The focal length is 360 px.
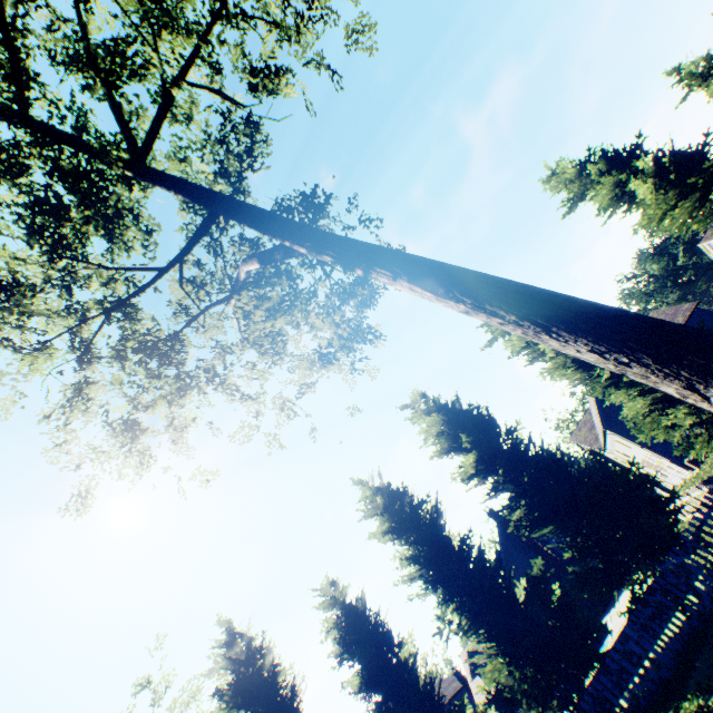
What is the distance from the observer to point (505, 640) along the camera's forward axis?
510 inches

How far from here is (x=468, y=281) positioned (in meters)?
4.45

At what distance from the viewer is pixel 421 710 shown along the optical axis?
13023 mm

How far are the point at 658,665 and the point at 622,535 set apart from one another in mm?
3330

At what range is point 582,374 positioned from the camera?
53.1 ft

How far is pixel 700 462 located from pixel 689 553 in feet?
80.3

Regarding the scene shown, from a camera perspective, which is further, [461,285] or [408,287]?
[408,287]

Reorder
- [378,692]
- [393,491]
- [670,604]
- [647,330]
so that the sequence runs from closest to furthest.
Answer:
[647,330], [670,604], [378,692], [393,491]

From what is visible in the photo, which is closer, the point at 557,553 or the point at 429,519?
the point at 429,519

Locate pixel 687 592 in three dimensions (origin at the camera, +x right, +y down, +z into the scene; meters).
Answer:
(9.17, 6.52, 9.86)

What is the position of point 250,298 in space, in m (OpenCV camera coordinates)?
(-3.38, -1.86, 11.34)

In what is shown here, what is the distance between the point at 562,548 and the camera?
11648 mm

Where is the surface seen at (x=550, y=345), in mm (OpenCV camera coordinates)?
(2132, -116, 3910)

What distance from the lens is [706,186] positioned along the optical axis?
15.8 meters

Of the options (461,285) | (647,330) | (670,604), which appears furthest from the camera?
(670,604)

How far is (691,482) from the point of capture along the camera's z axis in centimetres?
2722

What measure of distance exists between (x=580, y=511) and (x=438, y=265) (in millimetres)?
13007

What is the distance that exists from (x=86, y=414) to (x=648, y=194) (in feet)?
82.0

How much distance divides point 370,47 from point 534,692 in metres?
19.6

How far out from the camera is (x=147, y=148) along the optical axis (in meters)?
8.17

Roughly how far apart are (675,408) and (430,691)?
14812mm

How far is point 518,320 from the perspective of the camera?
402 centimetres

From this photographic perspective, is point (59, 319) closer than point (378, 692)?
Yes
